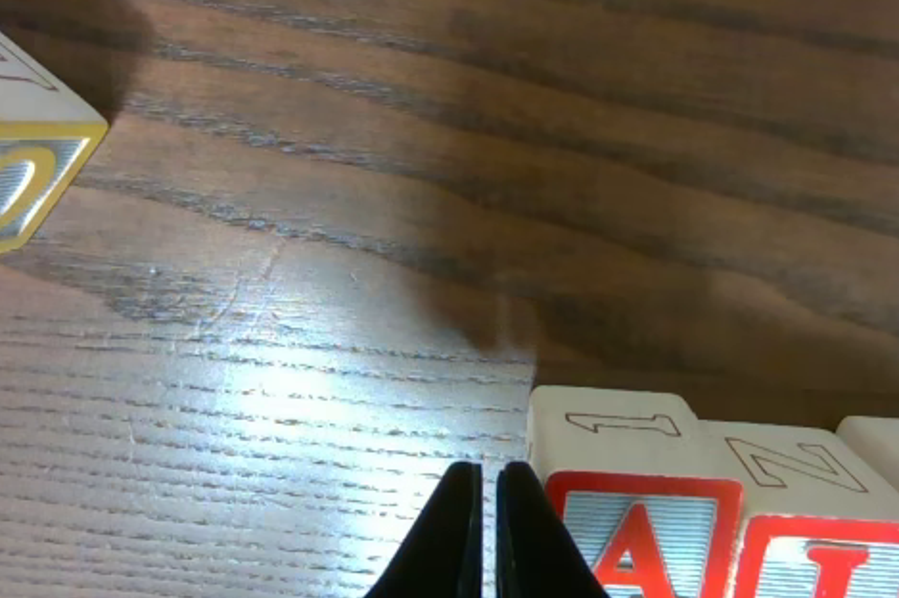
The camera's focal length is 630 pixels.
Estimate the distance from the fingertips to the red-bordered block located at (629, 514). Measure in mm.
23 mm from the fingertips.
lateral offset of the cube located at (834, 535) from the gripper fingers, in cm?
Roughly 5.2 cm right for the cube located at (834, 535).
